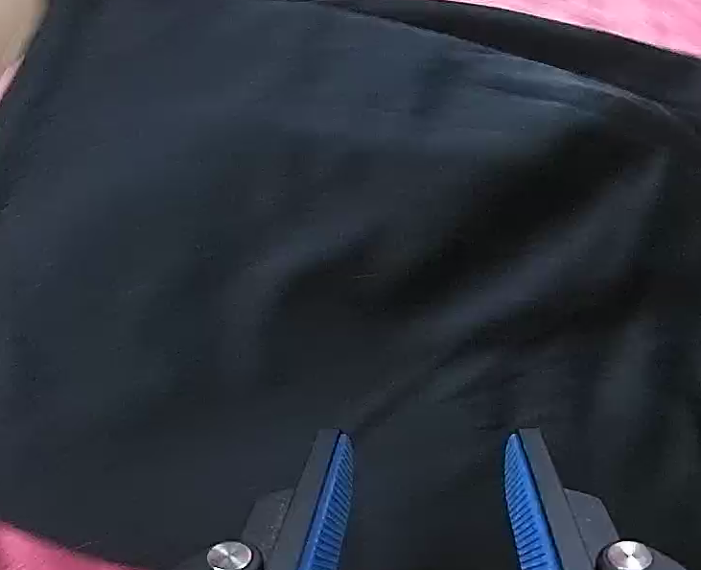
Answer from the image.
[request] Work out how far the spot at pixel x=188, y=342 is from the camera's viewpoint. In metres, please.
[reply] Depth: 0.162 metres.
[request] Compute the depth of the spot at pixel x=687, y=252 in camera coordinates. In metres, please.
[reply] 0.199 metres from the camera.
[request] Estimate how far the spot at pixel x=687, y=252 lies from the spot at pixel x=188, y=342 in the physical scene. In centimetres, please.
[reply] Close to 18.0 centimetres.
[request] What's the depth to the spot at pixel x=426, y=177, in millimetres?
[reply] The depth is 189 millimetres.
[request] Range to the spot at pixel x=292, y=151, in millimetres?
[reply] Estimated at 186 millimetres.
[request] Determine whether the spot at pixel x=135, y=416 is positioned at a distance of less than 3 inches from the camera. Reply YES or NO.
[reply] NO
